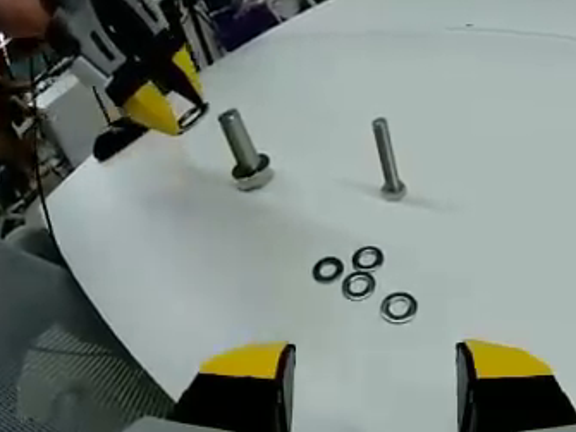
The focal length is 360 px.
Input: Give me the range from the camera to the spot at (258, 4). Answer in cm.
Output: Somewhere near 218.5 centimetres.
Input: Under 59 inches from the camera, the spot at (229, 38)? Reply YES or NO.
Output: NO.
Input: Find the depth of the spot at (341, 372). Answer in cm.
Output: It's about 17.3 centimetres away.
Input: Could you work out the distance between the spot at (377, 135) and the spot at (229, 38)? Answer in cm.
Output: That's roughly 248.2 centimetres.
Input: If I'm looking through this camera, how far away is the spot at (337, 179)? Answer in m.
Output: Roughly 0.285 metres from the viewpoint.
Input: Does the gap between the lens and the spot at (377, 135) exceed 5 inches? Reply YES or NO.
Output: YES.
